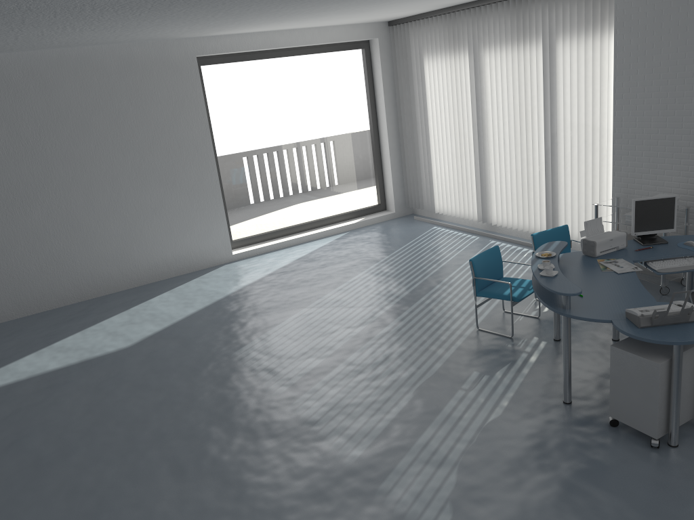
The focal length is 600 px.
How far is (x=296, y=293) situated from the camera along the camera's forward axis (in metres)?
7.40

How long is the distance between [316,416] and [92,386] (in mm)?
2354

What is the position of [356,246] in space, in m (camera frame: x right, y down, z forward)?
(0.15, -0.20, 9.04)

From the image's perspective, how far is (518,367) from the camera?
501 cm

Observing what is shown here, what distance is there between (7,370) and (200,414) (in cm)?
264

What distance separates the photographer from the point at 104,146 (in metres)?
7.86

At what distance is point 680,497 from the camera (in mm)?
3410

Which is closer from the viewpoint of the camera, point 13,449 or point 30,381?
point 13,449

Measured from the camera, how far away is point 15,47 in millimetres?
6651

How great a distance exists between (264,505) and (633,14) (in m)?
5.73

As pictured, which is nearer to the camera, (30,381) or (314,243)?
(30,381)

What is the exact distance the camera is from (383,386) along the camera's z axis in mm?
4991

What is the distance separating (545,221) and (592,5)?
2.67 metres

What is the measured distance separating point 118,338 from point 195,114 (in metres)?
3.39

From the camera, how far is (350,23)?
904 centimetres

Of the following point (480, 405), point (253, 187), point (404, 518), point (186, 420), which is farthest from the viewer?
point (253, 187)

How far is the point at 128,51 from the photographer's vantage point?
7.78m

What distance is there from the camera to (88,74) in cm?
759

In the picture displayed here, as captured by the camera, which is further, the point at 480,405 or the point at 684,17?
the point at 684,17

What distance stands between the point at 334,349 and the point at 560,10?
4651 millimetres

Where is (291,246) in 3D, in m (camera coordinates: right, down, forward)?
(-0.89, -0.22, 9.52)

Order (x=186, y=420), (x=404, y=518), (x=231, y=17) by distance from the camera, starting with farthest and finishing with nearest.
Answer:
(x=231, y=17), (x=186, y=420), (x=404, y=518)

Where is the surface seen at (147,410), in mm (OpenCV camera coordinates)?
(-1684, 1272, 5070)
